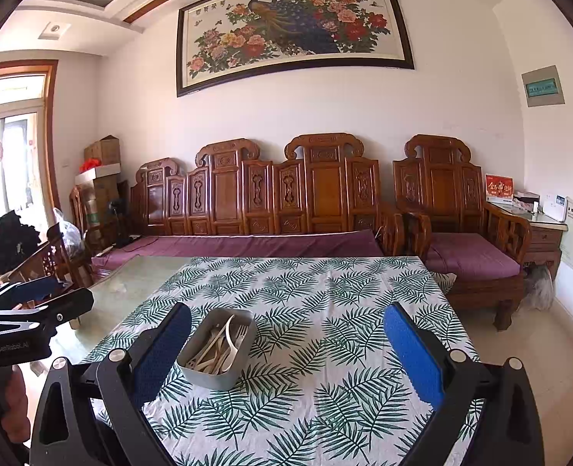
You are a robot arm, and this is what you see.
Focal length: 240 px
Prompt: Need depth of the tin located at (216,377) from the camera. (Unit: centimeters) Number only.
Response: 35.5

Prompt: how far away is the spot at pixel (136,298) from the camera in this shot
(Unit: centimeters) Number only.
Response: 70.2

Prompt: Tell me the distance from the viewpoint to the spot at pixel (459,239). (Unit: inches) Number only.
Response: 44.9

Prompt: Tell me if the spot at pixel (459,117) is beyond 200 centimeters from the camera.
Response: no

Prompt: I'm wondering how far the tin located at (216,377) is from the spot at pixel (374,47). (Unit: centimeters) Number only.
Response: 187.4

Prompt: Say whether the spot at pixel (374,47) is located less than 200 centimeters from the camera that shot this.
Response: yes

